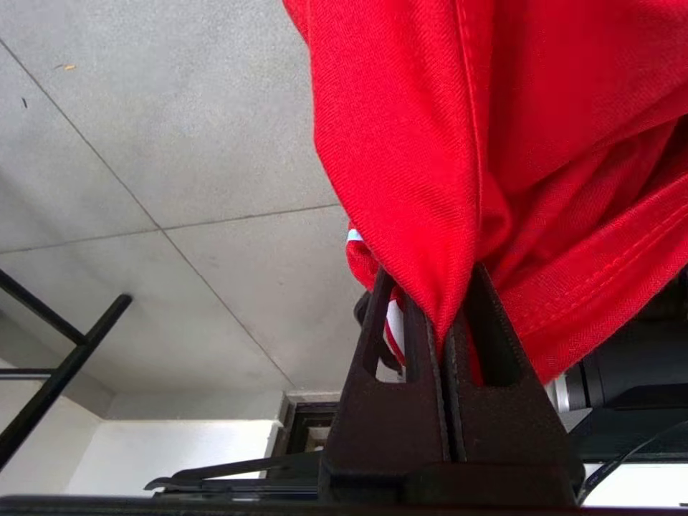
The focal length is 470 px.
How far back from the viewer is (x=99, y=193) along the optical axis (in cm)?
79.6

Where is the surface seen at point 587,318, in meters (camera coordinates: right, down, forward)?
(0.069, 0.017, 0.125)

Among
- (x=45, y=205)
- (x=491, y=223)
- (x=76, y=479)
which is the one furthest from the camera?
(x=76, y=479)

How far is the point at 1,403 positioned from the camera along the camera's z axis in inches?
47.69

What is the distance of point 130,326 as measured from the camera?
3.635 feet

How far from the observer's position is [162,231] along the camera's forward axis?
842 mm

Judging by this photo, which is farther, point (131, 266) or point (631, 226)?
point (131, 266)

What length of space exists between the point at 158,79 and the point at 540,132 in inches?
24.28

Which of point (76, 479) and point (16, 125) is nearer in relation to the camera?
point (16, 125)

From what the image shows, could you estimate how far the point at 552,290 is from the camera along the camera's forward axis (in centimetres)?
12.5

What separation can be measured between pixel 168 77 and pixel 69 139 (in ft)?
0.680

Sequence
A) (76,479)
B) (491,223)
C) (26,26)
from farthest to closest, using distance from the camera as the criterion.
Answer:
(76,479)
(26,26)
(491,223)

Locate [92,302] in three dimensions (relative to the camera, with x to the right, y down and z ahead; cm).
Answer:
(-52.6, 9.3, 102.9)

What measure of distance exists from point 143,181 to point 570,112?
74.5 centimetres

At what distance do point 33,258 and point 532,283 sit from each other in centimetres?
103.8

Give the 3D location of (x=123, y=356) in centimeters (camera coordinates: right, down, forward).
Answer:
(-56.4, 25.5, 125.4)

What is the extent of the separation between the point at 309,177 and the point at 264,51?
7.50 inches

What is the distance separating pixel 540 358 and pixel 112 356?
1341 millimetres

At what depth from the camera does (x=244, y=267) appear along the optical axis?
88.4 centimetres

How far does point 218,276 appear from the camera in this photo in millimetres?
914

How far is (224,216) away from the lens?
0.797m

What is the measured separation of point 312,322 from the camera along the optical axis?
3.312ft
